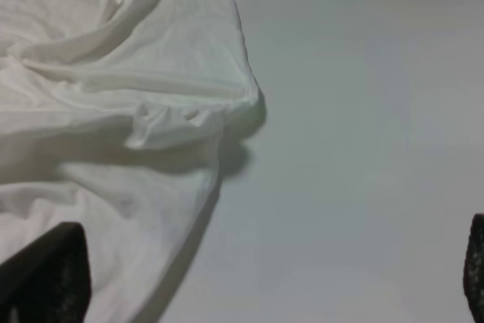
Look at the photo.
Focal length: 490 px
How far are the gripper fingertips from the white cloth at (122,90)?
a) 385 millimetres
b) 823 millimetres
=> a) 385 millimetres
